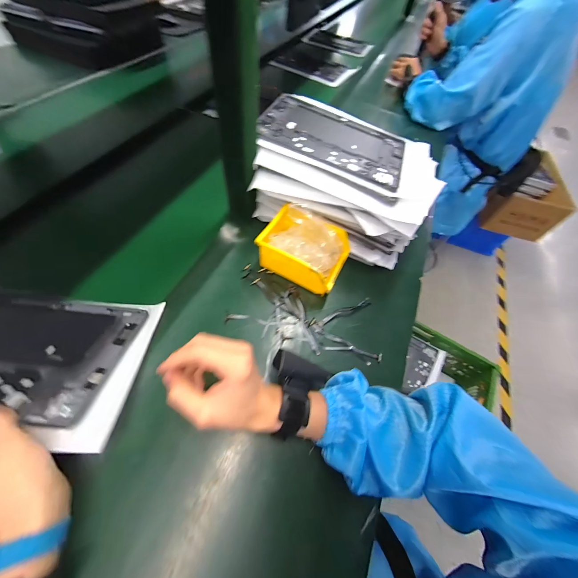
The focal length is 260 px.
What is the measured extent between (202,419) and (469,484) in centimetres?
26.1

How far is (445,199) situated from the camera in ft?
3.284

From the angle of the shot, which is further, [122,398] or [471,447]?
[122,398]

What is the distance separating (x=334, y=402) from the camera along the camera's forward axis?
0.313m

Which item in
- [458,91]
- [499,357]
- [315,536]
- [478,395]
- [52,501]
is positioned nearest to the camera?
[52,501]

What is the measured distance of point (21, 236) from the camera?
1.443 feet

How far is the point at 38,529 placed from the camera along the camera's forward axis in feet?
0.737

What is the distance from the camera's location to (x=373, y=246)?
18.20 inches

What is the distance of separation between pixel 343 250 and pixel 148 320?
328mm

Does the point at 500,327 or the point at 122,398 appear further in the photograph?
the point at 500,327

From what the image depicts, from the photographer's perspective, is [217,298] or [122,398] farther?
[217,298]

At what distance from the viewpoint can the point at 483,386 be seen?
92.3 centimetres

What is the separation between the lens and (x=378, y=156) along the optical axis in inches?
17.48

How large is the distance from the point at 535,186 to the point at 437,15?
0.970 metres

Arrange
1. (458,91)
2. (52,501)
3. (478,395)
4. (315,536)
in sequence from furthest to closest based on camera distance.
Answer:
(478,395)
(458,91)
(315,536)
(52,501)

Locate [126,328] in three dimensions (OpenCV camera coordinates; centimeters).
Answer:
(-22.8, 5.6, 35.9)

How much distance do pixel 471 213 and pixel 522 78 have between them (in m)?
0.462

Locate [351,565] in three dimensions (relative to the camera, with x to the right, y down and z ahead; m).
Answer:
(0.075, 0.329, 0.305)

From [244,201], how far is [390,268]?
0.954ft

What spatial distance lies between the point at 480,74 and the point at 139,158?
91.2 cm

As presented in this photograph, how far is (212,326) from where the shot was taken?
0.393 metres

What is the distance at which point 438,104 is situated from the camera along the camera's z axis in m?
0.771

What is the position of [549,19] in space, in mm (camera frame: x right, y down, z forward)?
(624, -645, 612)
